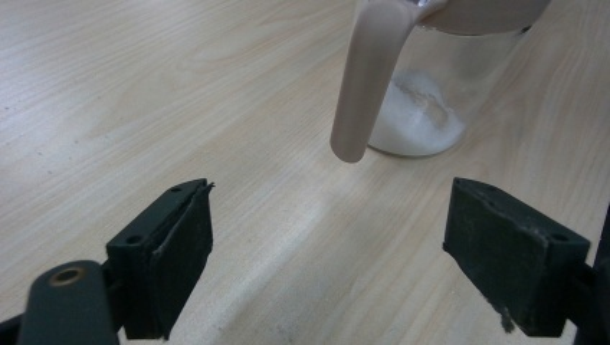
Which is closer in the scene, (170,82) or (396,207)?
(396,207)

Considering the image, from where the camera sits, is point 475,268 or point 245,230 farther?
point 245,230

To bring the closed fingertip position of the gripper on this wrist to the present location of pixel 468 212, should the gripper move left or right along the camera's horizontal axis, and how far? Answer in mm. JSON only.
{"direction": "right", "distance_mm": 34}

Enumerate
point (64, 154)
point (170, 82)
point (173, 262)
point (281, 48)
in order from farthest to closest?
point (281, 48) → point (170, 82) → point (64, 154) → point (173, 262)

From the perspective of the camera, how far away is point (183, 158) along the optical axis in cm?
16.7

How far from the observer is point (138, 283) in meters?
0.061

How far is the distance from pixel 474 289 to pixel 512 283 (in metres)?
0.075

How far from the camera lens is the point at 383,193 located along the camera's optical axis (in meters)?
0.162

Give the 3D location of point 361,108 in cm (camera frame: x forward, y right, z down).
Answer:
(12.0, 2.2, -2.4)

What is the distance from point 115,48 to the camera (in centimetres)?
22.4

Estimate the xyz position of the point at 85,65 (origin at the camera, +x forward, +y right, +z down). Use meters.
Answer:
(0.209, -0.147, -0.072)

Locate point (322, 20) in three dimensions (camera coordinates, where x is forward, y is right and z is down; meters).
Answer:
(0.270, 0.017, -0.132)

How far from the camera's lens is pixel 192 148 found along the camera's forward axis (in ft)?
0.564

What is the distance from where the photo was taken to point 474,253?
0.082m

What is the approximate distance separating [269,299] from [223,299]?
1.9 cm

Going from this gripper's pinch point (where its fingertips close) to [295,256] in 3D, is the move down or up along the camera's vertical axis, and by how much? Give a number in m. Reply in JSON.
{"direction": "down", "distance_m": 0.031}

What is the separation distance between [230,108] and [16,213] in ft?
0.380

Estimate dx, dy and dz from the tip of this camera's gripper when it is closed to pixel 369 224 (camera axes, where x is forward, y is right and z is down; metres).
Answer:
(0.037, 0.021, 0.019)

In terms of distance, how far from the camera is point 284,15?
0.889ft

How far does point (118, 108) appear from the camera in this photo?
0.610ft

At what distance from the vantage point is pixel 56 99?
7.30 inches

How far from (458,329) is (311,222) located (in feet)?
0.244

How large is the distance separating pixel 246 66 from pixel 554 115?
0.211 m

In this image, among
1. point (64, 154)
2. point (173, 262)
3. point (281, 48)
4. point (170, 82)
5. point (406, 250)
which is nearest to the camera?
point (173, 262)

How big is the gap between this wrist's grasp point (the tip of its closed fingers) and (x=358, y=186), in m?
0.054

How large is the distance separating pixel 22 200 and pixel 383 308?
171 mm

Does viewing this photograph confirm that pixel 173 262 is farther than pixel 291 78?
No
